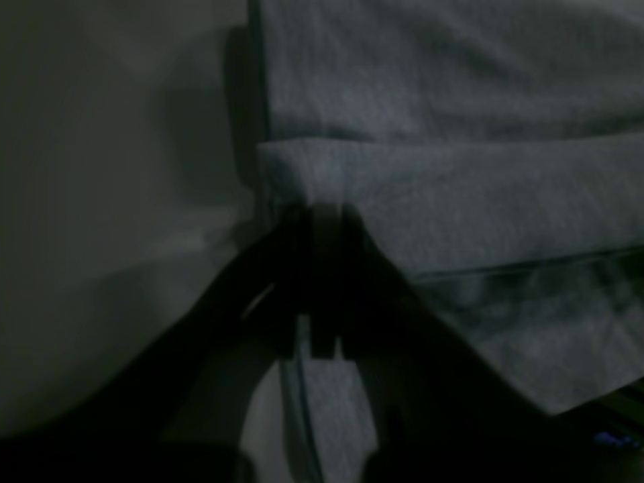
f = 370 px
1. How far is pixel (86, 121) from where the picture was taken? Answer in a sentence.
Pixel (86, 121) sits about 5 inches away.
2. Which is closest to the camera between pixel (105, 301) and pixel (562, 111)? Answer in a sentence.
That's pixel (105, 301).
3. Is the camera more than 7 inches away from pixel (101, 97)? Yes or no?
No.
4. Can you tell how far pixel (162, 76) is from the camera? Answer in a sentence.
Pixel (162, 76) sits about 5 inches away.
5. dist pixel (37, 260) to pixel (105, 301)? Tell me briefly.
Around 1 inch, point to point.
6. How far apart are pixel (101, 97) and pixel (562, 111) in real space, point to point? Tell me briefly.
Around 8 inches, point to point.
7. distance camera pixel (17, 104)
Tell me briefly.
5 inches or so.
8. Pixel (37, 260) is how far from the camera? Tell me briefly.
Depth: 5 inches.
